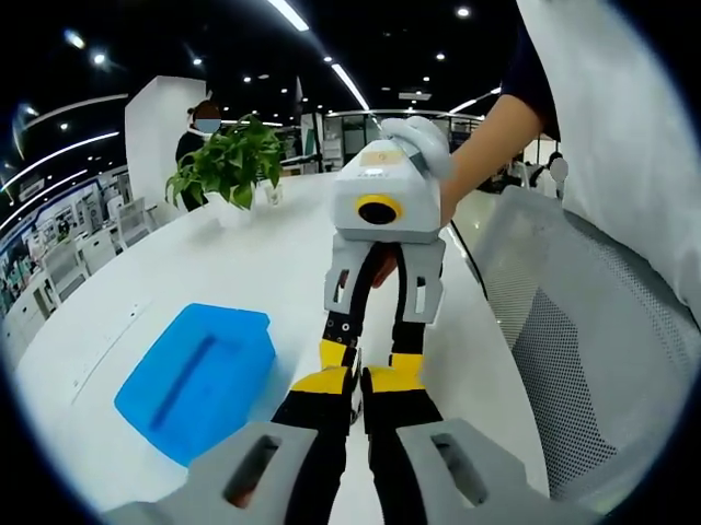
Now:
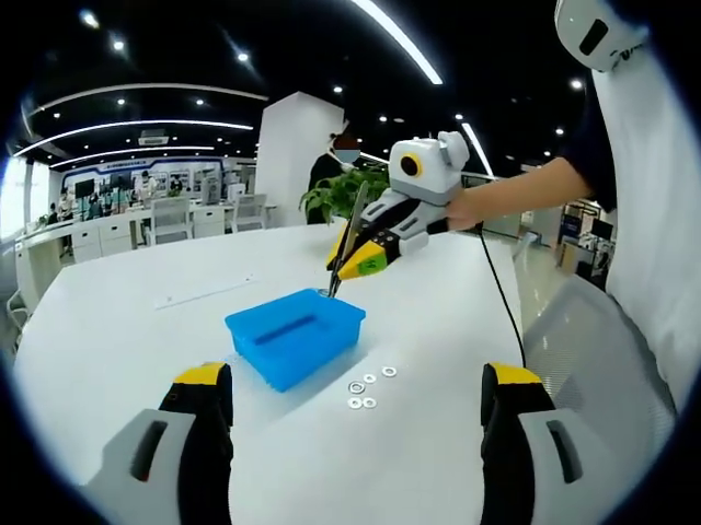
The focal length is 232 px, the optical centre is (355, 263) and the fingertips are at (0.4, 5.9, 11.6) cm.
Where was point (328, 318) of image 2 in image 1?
[229, 336]
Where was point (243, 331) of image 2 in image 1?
[140, 412]
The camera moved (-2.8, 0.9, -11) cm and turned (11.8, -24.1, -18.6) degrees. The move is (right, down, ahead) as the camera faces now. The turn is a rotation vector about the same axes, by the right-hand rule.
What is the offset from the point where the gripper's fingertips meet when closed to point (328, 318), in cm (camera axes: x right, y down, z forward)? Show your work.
Same point in image 1: (229, 336)
Lens distortion: large, but it has little effect on this depth
Corrected for the turn = (229, 336) rotated by (-11.8, 24.1, 18.6) degrees = (310, 350)
Shift in y = 350 − 318 = 32 px
Pixels from centre = 350 − 263 = 87 px
Depth = (focal length × move down − pixels from centre × move ahead) ÷ shift = (232 × 0.9 − 87 × (-11)) ÷ 32 = (208.8 − (-957)) ÷ 32 = 1165.8 ÷ 32 = 36.4 cm
Right of the camera ≈ -4.4 cm
Down from the camera ≈ 9.1 cm
From the fingertips = (right, down, depth) − fingertips = (-4.4, 9.1, 36.4) − (0.4, 5.9, 11.6) = (-4.8, 3.2, 24.8) cm
Between the fingers? no
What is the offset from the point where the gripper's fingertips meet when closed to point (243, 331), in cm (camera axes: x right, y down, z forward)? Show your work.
Same point in image 1: (140, 412)
Lens distortion: too large to triangulate
Depth by eye ≈ 28.8 cm
Right of the camera ≈ -15.7 cm
Down from the camera ≈ 9.7 cm
From the fingertips = (right, down, depth) − fingertips = (-15.7, 9.7, 28.8) − (0.4, 5.9, 11.6) = (-16.1, 3.8, 17.2) cm
Between the fingers? no
